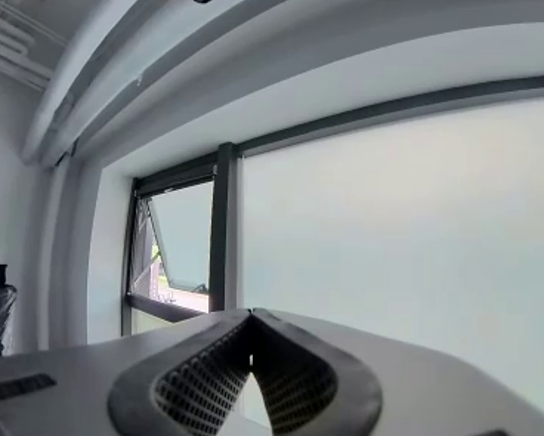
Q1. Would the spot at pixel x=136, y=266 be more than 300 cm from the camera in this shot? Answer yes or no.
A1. no

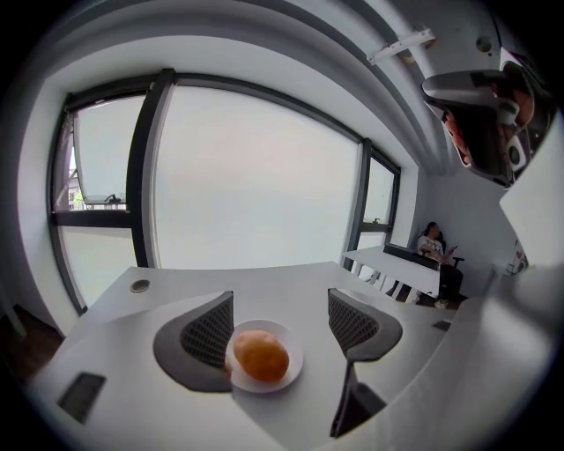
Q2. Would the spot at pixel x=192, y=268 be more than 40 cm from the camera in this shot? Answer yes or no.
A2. yes

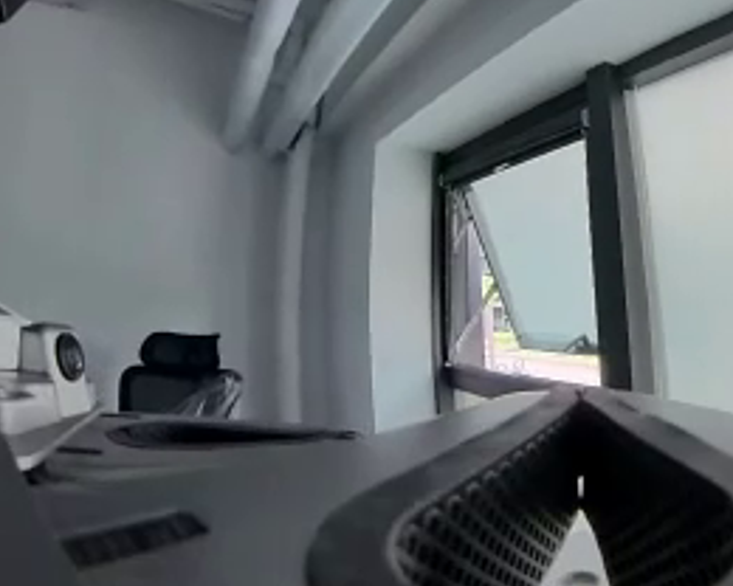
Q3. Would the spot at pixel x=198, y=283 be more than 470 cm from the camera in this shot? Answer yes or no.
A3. no

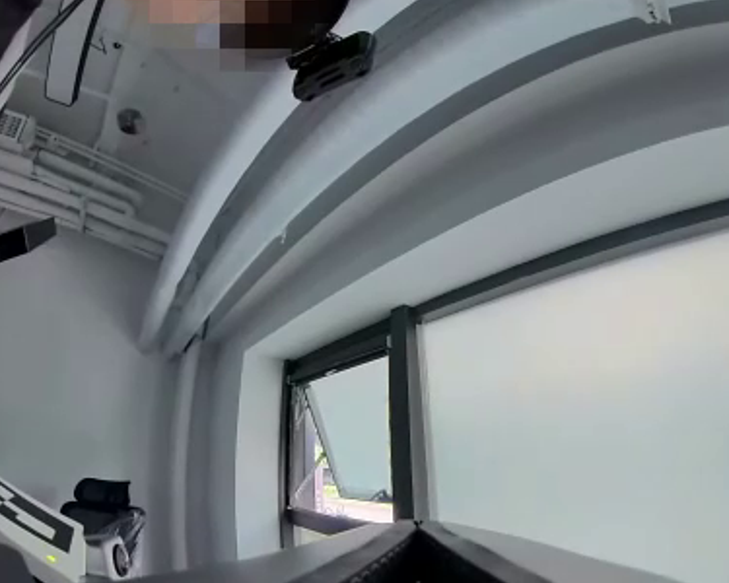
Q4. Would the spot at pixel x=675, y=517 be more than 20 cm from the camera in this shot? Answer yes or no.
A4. yes

